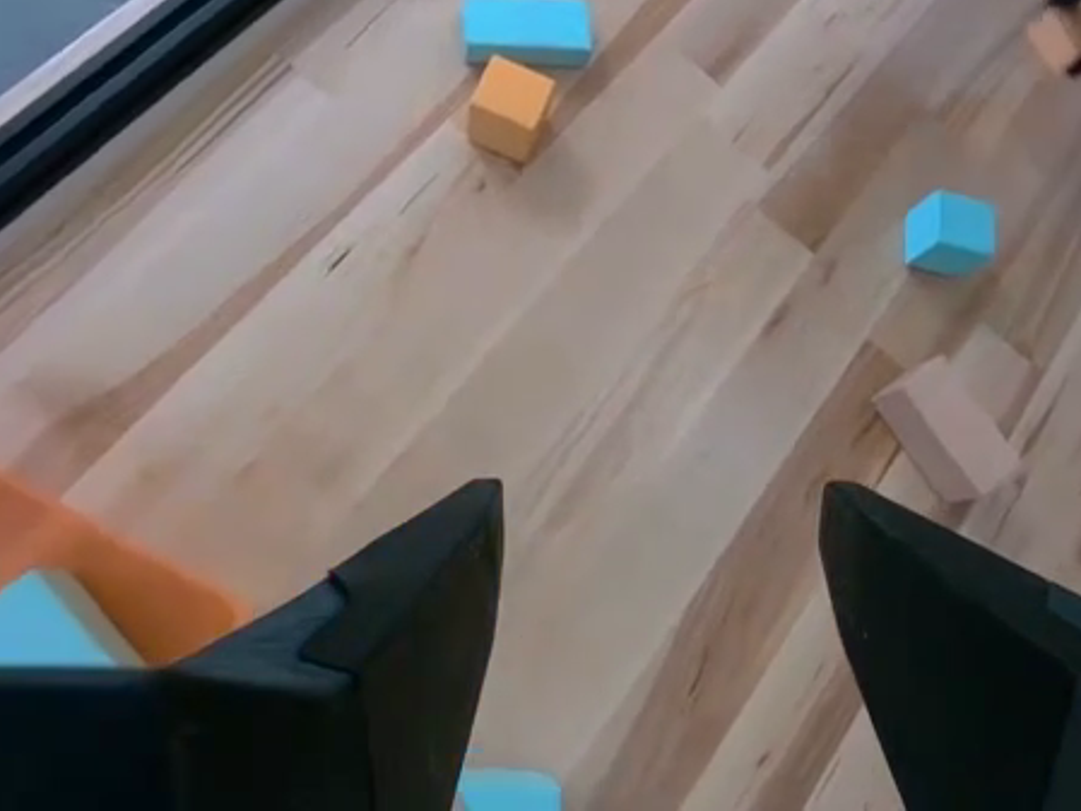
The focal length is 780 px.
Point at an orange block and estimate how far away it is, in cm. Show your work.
Pixel: (516, 90)
Endpoints: (493, 150), (527, 67)
Apparent span = sqrt((527 - 493)**2 + (150 - 67)**2) = 90 px
Actual span ~ 3.9 cm
Depth = focal length * actual span / apparent span = 780 * 3.9 / 90 = 33.8 cm
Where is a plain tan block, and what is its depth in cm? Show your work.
Pixel: (949, 436)
Endpoints: (907, 376), (988, 489)
Apparent span = sqrt((988 - 907)**2 + (489 - 376)**2) = 139 px
Actual span ~ 6.1 cm
Depth = focal length * actual span / apparent span = 780 * 6.1 / 139 = 34.2 cm
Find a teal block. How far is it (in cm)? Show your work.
Pixel: (533, 30)
Endpoints: (462, 27), (589, 32)
Apparent span = sqrt((589 - 462)**2 + (32 - 27)**2) = 127 px
Actual span ~ 6.1 cm
Depth = focal length * actual span / apparent span = 780 * 6.1 / 127 = 37.5 cm
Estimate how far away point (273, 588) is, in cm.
30.5
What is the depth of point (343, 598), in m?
0.070
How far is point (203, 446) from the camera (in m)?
0.312
